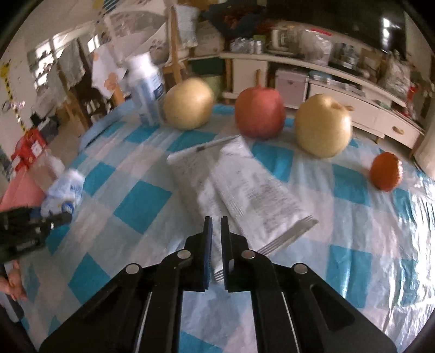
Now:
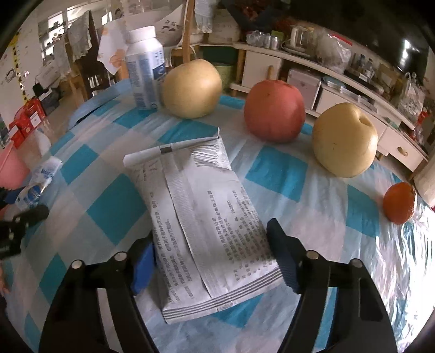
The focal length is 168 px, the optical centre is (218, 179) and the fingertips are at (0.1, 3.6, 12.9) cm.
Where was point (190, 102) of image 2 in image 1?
[189, 115]
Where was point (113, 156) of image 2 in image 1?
[129, 167]
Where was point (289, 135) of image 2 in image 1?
[274, 130]
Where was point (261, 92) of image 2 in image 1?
[246, 99]
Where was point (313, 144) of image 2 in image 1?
[296, 134]
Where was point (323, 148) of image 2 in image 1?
[304, 136]
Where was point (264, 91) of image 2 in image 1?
[248, 97]
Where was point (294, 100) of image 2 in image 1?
[273, 100]
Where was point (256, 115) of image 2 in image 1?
[245, 118]
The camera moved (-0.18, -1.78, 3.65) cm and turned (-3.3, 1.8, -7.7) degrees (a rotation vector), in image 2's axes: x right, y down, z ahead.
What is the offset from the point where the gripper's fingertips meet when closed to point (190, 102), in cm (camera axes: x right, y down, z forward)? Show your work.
Match in image 1: (189, 115)
Lens distortion: small
With the camera's turn undone = (189, 115) rotated by (3.3, -1.8, 7.7) degrees = (193, 100)
Shift in x = 193 - 190 = 3 px, too small to triangulate
Depth ≈ 18.1 cm
Right of the camera ≈ -3.3 cm
Down from the camera ≈ -9.1 cm
From the fingertips = (right, down, depth) - fingertips = (-3.3, -9.1, 18.1) - (0.1, 3.6, 12.9) = (-3.4, -12.7, 5.2) cm
Between the fingers? no
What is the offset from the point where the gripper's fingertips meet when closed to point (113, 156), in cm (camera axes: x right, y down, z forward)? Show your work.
Match in image 1: (129, 167)
Lens distortion: too large to triangulate
Depth ≈ 16.8 cm
Right of the camera ≈ -12.4 cm
Down from the camera ≈ -2.8 cm
From the fingertips = (right, down, depth) - fingertips = (-12.4, -2.8, 16.8) - (0.1, 3.6, 12.9) = (-12.5, -6.4, 3.9) cm
Between the fingers? no
